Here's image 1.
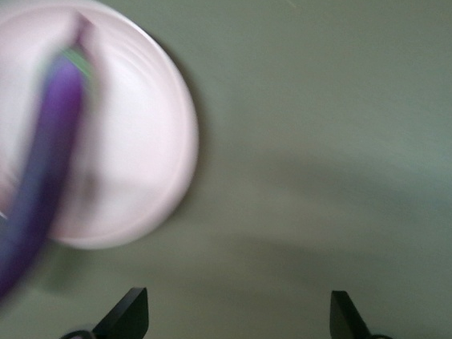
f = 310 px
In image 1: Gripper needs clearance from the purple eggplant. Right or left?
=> Right.
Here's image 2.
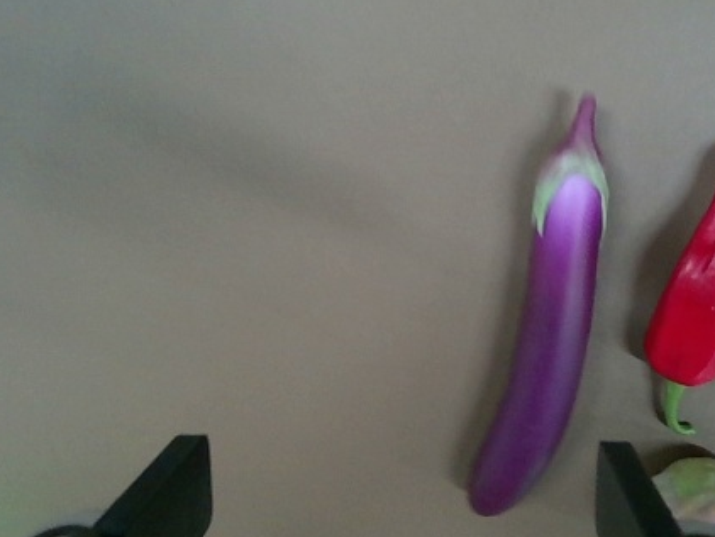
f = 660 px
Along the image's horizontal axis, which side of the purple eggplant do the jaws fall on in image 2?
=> Left.
